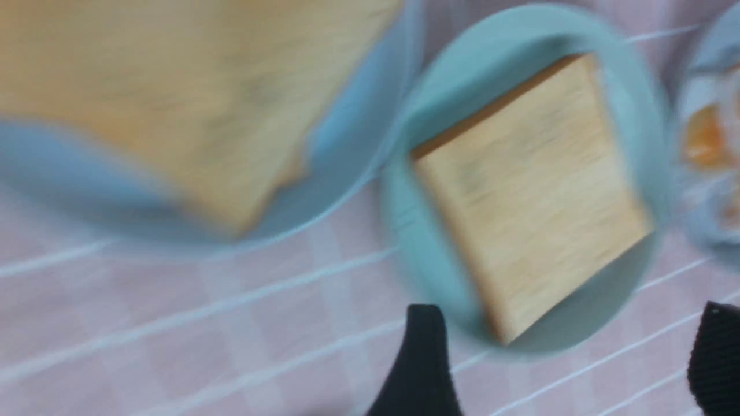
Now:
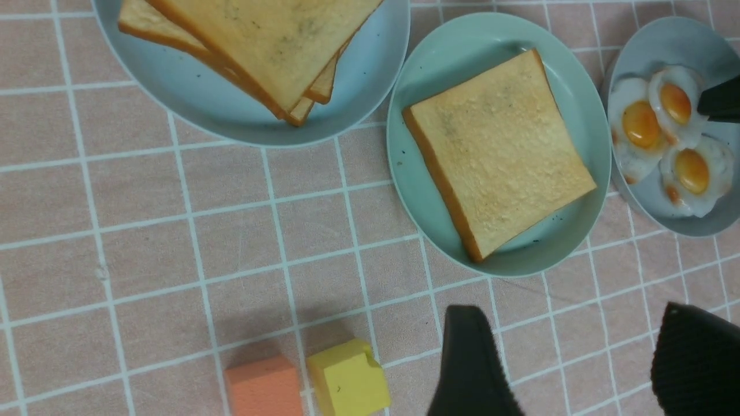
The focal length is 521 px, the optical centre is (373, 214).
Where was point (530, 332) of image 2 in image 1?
[556, 394]
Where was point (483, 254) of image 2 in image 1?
[515, 333]
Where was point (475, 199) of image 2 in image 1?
[510, 270]
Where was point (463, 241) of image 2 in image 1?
[488, 305]
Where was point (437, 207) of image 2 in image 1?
[457, 263]
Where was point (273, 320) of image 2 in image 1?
out of view
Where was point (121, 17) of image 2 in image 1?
out of view
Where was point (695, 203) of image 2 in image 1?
out of view
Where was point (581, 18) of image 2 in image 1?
out of view
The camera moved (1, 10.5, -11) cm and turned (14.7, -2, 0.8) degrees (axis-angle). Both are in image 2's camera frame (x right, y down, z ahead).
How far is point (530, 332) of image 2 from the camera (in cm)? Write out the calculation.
Same point in image 1: (556, 394)
Lens distortion: small
Without the rotation = (556, 394) rotated by (-14.7, 2, -0.8) degrees = (608, 563)
Disparity in y = 563 - 332 = 231 px
Pixels from centre = 563 - 214 = 349 px
Depth = (focal length * move down - pixels from centre * move ahead) / disparity = (521 * 10.5 - 349 * (-11)) / 231 = (5470.5 - (-3839)) / 231 = 9309.5 / 231 = 40.3 cm
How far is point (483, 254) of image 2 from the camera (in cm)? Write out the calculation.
Same point in image 1: (515, 333)
Lens distortion: small
Without the rotation = (515, 333) rotated by (-14.7, 2, -0.8) degrees = (553, 486)
Disparity in y = 486 - 254 = 232 px
Pixels from centre = 486 - 214 = 272 px
Depth = (focal length * move down - pixels from centre * move ahead) / disparity = (521 * 10.5 - 272 * (-11)) / 232 = (5470.5 - (-2992)) / 232 = 8462.5 / 232 = 36.5 cm
